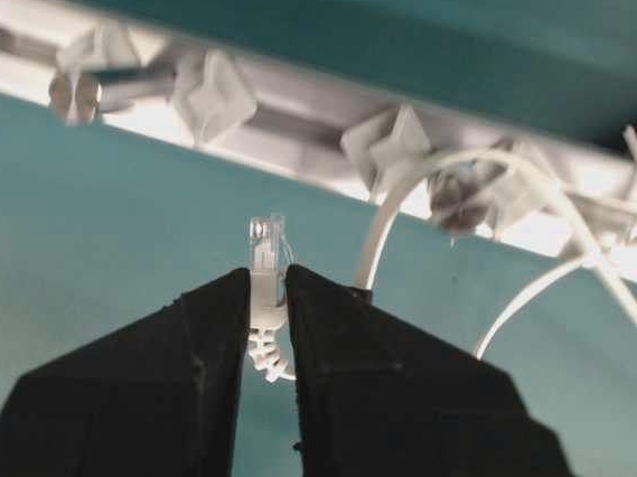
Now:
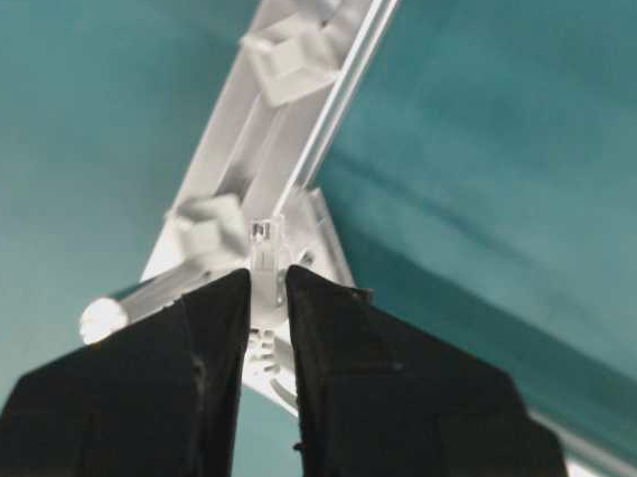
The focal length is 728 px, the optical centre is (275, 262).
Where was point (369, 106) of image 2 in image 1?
out of view
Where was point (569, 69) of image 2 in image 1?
out of view
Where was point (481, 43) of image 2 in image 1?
out of view
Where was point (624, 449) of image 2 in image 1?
[143, 10]
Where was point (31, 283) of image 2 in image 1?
out of view
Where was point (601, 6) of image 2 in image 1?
out of view
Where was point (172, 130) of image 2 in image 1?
out of view
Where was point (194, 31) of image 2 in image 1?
out of view
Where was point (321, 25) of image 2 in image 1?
out of view
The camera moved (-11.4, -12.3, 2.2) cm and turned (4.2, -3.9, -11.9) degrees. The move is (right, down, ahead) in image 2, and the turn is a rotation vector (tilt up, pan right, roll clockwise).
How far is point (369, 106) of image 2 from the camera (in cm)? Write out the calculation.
Match in image 1: out of view, so can't triangulate
Estimated depth: about 22.2 cm
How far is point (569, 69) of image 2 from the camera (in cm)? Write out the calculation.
Match in image 1: out of view, so can't triangulate
Estimated depth: about 20.4 cm
